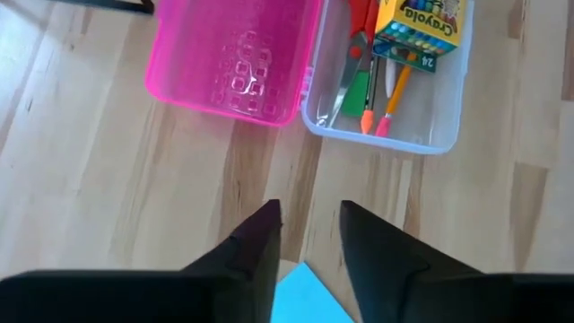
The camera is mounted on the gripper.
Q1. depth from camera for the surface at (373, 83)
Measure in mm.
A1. 281

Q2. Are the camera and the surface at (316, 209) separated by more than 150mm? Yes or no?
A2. yes

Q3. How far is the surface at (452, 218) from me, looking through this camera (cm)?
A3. 26.8

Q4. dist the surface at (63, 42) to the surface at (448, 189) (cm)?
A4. 41.8

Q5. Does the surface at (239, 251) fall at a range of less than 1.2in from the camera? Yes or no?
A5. no

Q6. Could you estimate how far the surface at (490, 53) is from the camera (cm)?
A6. 28.9

